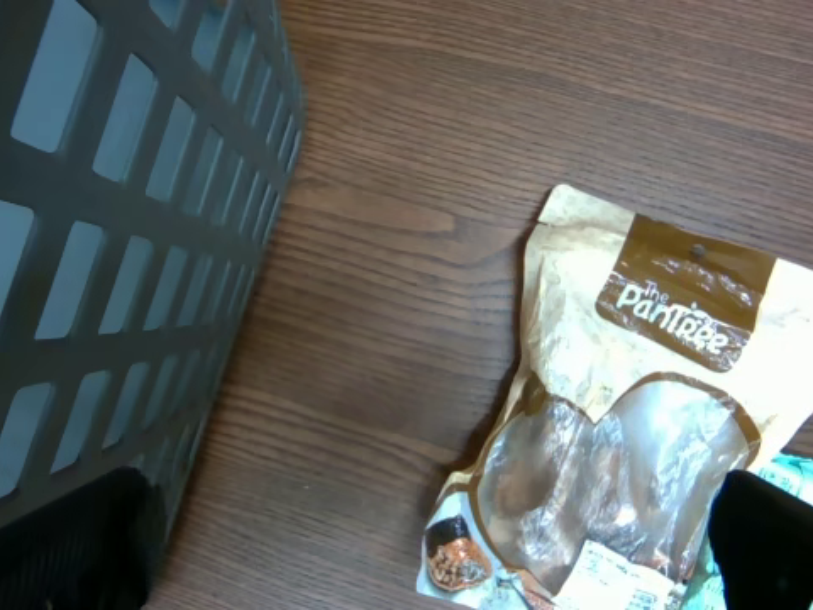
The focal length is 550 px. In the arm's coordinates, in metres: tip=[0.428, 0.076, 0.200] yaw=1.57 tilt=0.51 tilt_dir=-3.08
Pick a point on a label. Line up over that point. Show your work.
Label: at (685, 285)
Spot straight below the gripper: (428, 387)
Error right in the picture ≈ 0.123 m
Error up in the picture ≈ 0.053 m
Picture right, in the arm's axes = (cos(yaw), sin(yaw)) = (cos(1.57), sin(1.57)) = (0.001, 1.000)
Picture up, in the arm's axes = (-sin(yaw), cos(yaw)) = (-1.000, 0.001)
Move = error right × picture right + error up × picture up = 0.123 × (0.001, 1.000) + 0.053 × (-1.000, 0.001) = (-0.053, 0.123) m
Target = tip + move = (0.428, 0.076) + (-0.053, 0.123) = (0.375, 0.199) m
Length of the move = √((-0.053)² + 0.123²) = 0.134 m
Lined up to begin with (within 0.02 m)? 0.134 ≥ 0.02, so no
